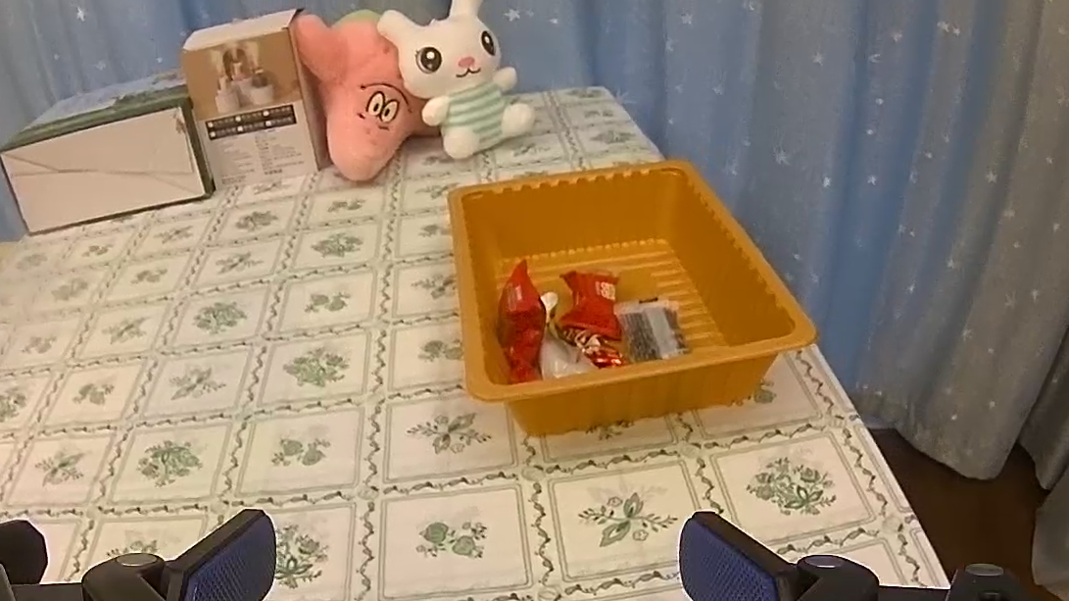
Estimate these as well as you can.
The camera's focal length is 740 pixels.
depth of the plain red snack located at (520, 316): 481 millimeters
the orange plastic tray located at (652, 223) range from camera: 625 millimeters
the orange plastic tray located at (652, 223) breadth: 213 millimeters
